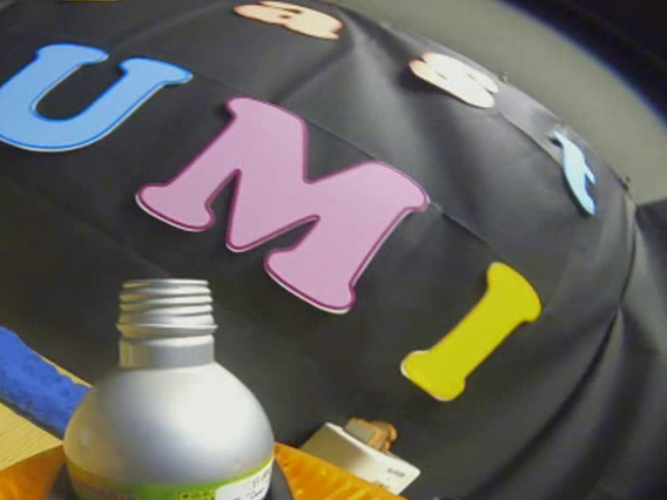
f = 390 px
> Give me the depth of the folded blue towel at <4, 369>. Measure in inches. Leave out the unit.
10.3
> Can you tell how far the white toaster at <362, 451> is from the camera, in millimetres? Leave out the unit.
507
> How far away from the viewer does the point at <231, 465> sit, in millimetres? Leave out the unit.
83
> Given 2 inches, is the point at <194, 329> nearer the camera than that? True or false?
False.
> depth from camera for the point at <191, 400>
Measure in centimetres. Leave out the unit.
8.7
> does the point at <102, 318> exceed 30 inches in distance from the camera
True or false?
False.
